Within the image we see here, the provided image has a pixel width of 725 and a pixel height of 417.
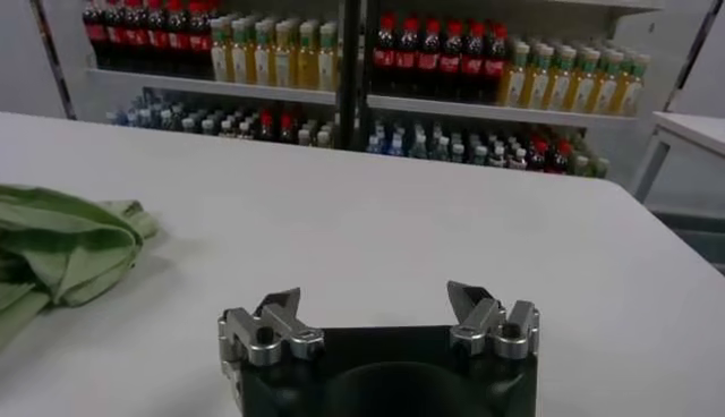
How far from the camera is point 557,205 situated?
0.489m

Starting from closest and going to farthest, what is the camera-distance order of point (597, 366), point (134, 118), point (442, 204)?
point (597, 366) < point (442, 204) < point (134, 118)

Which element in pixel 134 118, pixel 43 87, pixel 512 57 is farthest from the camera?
pixel 43 87

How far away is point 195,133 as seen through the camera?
1.369m

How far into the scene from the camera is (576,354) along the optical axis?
28.9 centimetres

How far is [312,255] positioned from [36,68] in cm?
248.8

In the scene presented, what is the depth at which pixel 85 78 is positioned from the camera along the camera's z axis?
1.302 m

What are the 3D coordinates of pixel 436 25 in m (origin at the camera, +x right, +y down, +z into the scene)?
(0.227, -0.597, 1.175)

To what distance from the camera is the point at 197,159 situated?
0.540m

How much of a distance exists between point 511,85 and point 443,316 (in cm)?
109.8

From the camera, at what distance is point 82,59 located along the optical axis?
128.3 cm

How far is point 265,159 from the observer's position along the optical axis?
55.5 cm

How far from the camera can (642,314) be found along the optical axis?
1.083ft

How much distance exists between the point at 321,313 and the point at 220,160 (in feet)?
1.085

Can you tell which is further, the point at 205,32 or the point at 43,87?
the point at 43,87

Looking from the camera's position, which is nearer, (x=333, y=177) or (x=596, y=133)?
(x=333, y=177)

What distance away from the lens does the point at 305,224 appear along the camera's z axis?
1.368 feet

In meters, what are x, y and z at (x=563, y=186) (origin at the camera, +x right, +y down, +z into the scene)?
(0.289, -0.041, 0.540)

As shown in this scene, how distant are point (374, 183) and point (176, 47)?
1.090 meters

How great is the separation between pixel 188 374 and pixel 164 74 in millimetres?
1299

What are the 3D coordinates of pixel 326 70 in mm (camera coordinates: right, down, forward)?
(-125, -473, 1228)

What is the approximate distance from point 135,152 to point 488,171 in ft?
1.725

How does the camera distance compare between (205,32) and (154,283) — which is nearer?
(154,283)
